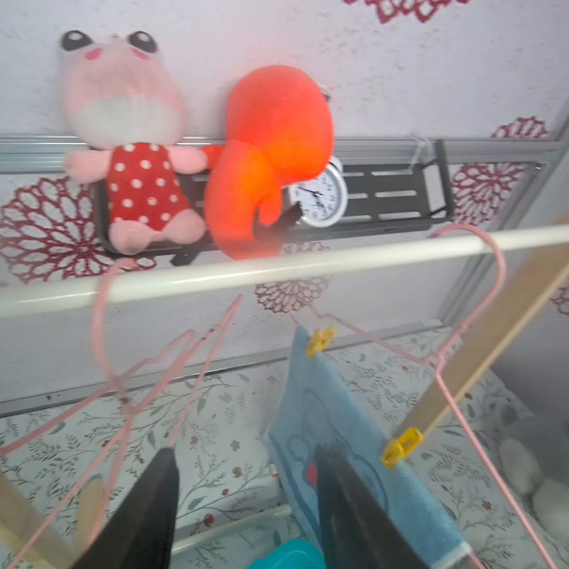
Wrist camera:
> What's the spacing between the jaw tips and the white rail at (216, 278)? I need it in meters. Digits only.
0.083
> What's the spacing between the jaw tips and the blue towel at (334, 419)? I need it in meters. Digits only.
0.327
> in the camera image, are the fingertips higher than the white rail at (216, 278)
no
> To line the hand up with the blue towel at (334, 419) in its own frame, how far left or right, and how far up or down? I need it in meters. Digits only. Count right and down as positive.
0.097, 0.228
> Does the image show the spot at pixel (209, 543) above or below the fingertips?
below
